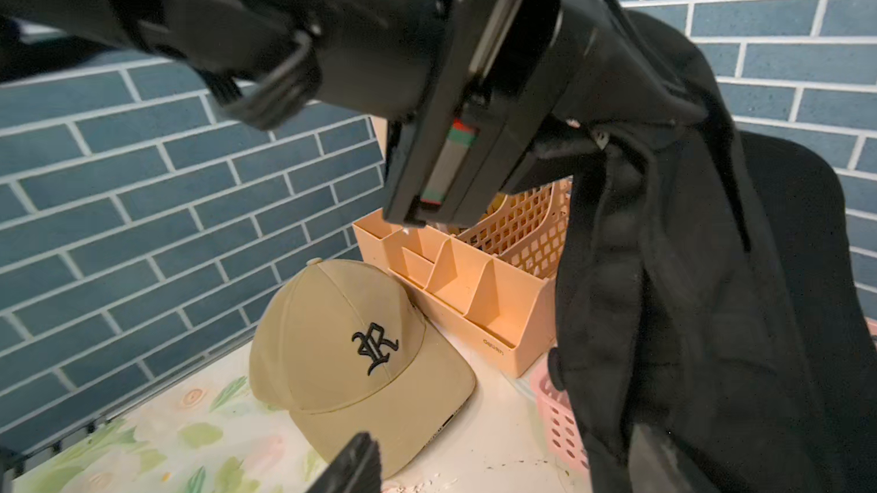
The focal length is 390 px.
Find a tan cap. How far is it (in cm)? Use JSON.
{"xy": [350, 359], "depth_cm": 40.2}
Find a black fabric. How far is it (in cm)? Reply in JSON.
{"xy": [692, 239], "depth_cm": 11.1}
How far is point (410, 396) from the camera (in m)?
0.411
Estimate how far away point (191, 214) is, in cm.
53.0
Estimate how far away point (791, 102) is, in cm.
43.2
